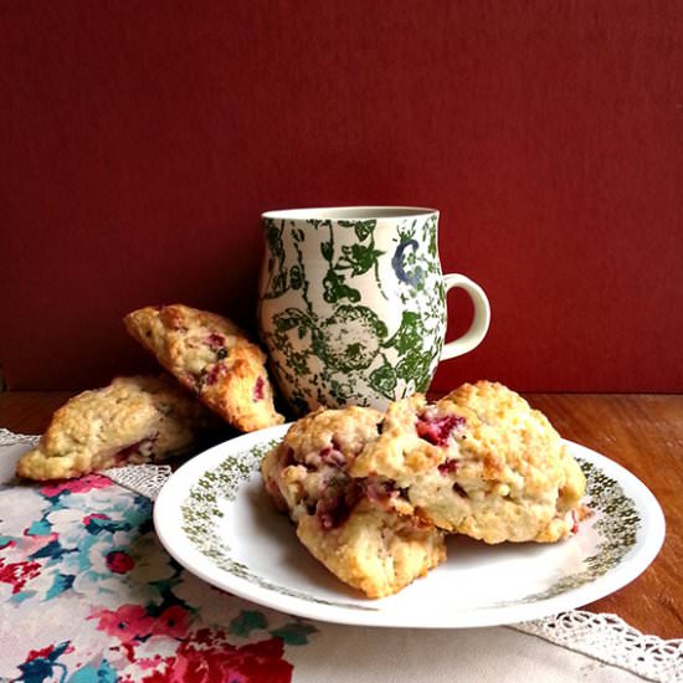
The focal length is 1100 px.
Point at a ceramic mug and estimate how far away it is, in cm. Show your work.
Location: (358, 303)
Opposite edges: (263, 266), (472, 348)
Apparent size = √((472 − 263)² + (348 − 266)²) = 225 px
Actual size ≈ 10.1 cm
Depth = focal length × actual size ÷ apparent size = 1100 × 10.1 ÷ 225 = 49.4 cm
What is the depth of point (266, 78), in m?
0.54
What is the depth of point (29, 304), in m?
0.58
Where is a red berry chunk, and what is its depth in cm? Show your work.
Location: (437, 427)
Opposite edges: (417, 431), (463, 422)
Apparent size = √((463 − 417)² + (431 − 422)²) = 47 px
Actual size ≈ 1.6 cm
Depth = focal length × actual size ÷ apparent size = 1100 × 1.6 ÷ 47 = 37.4 cm
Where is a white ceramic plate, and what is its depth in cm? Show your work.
Location: (448, 596)
Opposite edges: (158, 533), (646, 566)
Apparent size = √((646 − 158)² + (566 − 533)²) = 489 px
Actual size ≈ 17.0 cm
Depth = focal length × actual size ÷ apparent size = 1100 × 17.0 ÷ 489 = 38.2 cm
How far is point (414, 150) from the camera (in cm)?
54.4
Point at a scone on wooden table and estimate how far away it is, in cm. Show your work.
Location: (479, 466)
Opposite edges: (383, 431), (579, 501)
Apparent size = √((579 − 383)² + (501 − 431)²) = 208 px
Actual size ≈ 7.1 cm
Depth = focal length × actual size ÷ apparent size = 1100 × 7.1 ÷ 208 = 37.5 cm
